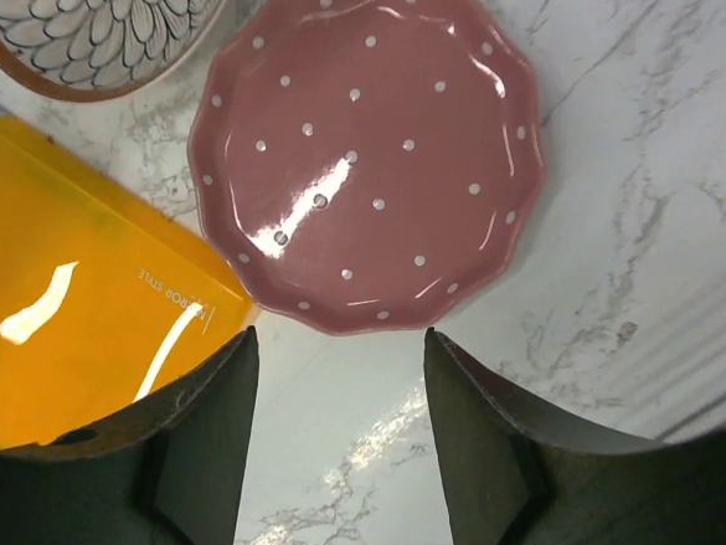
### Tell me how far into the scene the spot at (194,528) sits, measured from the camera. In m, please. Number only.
0.08

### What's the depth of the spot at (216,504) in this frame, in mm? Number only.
100

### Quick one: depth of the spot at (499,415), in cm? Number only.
8

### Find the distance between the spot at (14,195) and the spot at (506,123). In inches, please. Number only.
13

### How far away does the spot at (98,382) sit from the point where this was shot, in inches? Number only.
13

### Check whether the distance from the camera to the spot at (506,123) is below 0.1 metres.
nope

